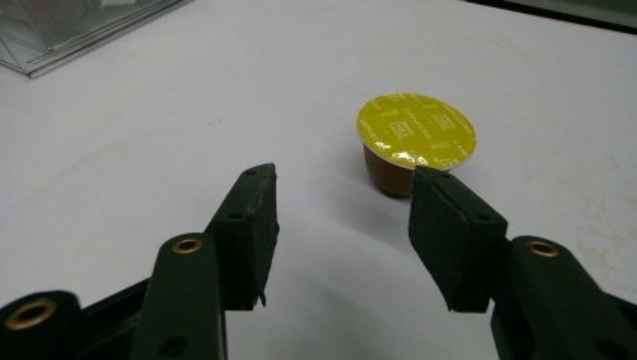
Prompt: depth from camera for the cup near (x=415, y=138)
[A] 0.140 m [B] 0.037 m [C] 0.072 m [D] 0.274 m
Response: A

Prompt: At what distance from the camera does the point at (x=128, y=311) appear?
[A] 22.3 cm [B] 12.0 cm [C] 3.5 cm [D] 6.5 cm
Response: D

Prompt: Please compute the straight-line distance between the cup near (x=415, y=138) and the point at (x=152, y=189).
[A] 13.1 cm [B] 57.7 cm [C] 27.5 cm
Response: A

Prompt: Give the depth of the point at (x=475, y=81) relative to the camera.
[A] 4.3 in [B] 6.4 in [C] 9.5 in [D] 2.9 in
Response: C

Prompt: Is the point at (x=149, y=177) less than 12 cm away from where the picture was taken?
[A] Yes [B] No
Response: B

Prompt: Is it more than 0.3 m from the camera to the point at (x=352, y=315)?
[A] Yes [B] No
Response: B

